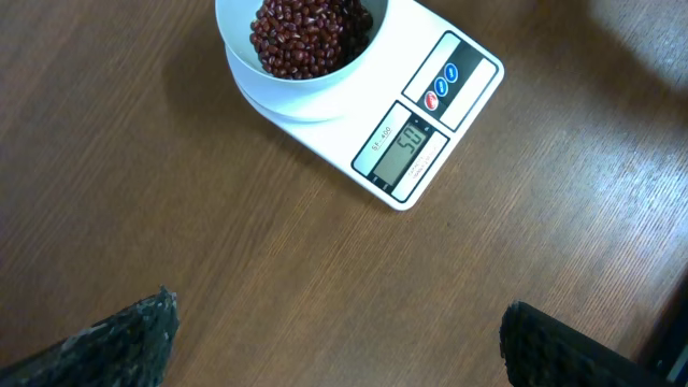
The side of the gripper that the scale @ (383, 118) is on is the right.
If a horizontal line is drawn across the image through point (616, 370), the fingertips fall above it.
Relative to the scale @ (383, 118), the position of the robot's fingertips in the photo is lower.
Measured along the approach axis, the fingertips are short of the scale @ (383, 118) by 0.217 meters.
